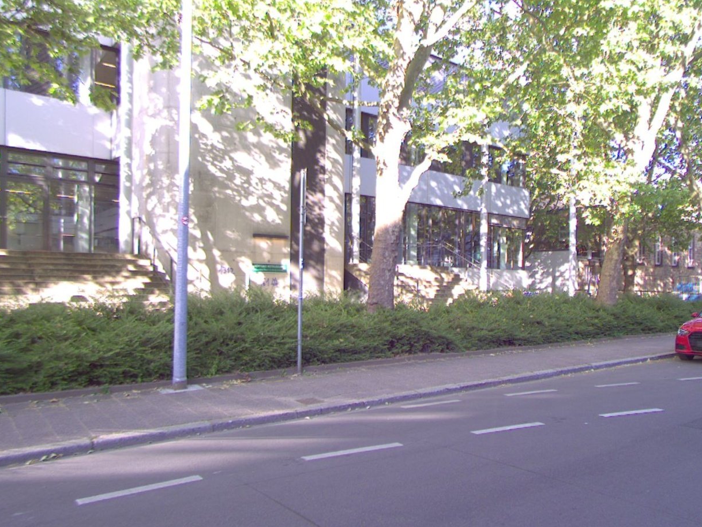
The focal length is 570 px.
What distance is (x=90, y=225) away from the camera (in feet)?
65.4

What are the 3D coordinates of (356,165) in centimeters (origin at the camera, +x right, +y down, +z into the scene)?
(21, -352, 2161)

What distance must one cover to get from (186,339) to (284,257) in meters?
9.68

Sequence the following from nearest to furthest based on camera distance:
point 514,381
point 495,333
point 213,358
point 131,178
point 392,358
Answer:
point 213,358
point 514,381
point 392,358
point 495,333
point 131,178

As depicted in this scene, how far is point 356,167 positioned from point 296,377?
44.9ft

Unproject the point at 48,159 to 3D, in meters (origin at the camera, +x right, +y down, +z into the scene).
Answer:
(-11.89, -3.94, 23.35)

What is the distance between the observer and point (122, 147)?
1664 cm

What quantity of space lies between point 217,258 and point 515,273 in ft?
69.9

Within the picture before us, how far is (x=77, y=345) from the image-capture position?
26.1 feet

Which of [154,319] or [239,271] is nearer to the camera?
[154,319]

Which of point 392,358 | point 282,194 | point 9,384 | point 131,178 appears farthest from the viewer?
point 282,194

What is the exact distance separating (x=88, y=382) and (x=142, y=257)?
947cm

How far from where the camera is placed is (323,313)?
10.7m

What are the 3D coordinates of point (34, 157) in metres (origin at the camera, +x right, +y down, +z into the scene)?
(-12.29, -3.95, 23.08)

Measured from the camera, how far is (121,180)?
1664 centimetres

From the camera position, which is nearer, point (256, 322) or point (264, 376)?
point (264, 376)

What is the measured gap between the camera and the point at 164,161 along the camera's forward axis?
16.9 metres

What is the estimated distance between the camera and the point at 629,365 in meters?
11.4

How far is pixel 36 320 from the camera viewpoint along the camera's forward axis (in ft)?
26.8

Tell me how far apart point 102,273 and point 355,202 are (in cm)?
955

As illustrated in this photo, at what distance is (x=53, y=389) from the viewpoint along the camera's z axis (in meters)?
7.33

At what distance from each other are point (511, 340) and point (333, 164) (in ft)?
30.5

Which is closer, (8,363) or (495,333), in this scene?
(8,363)
